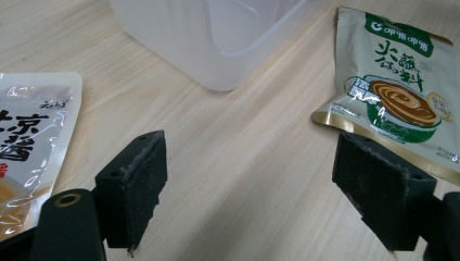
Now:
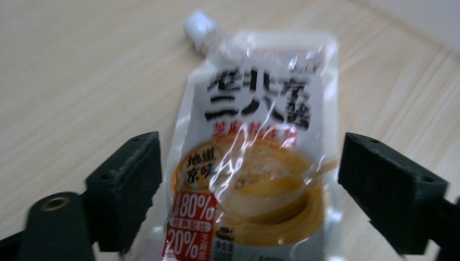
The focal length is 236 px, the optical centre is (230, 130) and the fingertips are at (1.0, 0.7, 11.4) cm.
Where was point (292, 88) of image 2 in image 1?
[28, 122]
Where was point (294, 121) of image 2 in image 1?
[10, 153]
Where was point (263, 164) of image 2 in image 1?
out of view
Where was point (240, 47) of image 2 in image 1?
out of view
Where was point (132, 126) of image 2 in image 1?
out of view
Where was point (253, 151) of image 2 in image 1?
out of view
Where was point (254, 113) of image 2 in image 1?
out of view
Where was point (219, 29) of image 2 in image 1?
out of view
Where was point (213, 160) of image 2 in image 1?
out of view
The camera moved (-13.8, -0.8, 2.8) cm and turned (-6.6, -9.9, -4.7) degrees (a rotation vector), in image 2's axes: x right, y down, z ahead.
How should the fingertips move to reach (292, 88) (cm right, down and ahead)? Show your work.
Same point in image 1: (28, 122)
Lens distortion: small
Without the rotation = (28, 122) rotated by (6.6, 9.9, 4.7) degrees = (90, 84)
Shift in x = 90 - 292 = -202 px
Pixels from centre = 90 - 230 = -140 px
Depth = (focal length * move right - pixels from centre * move ahead) / shift = (236 * (-13.8) - (-140) * 2.8) / (-202) = (-3256.8 - (-392)) / (-202) = -2864.8 / (-202) = 14.2 cm
Right of the camera = (x - centre x) * depth / focal length = (292 - 230) * 14.2 / 236 = 3.7 cm
Down from the camera = (y - centre y) * depth / focal length = (88 - 130) * 14.2 / 236 = -2.5 cm
From the fingertips = (right, down, depth) - fingertips = (3.7, -2.5, 14.2) - (1.0, 0.7, 11.4) = (2.7, -3.2, 2.8) cm
Between the fingers? no
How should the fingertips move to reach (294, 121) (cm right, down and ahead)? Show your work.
Same point in image 1: (10, 153)
Lens distortion: small
Without the rotation = (10, 153) rotated by (6.6, 9.9, 4.7) degrees = (76, 110)
Shift in x = 76 - 294 = -218 px
Pixels from centre = 76 - 230 = -154 px
Depth = (focal length * move right - pixels from centre * move ahead) / shift = (236 * (-13.8) - (-154) * 2.8) / (-218) = (-3256.8 - (-431.2)) / (-218) = -2825.6 / (-218) = 13.0 cm
Right of the camera = (x - centre x) * depth / focal length = (294 - 230) * 13.0 / 236 = 3.5 cm
Down from the camera = (y - centre y) * depth / focal length = (121 - 130) * 13.0 / 236 = -0.5 cm
From the fingertips = (right, down, depth) - fingertips = (3.5, -0.5, 13.0) - (1.0, 0.7, 11.4) = (2.5, -1.2, 1.6) cm
Between the fingers? no
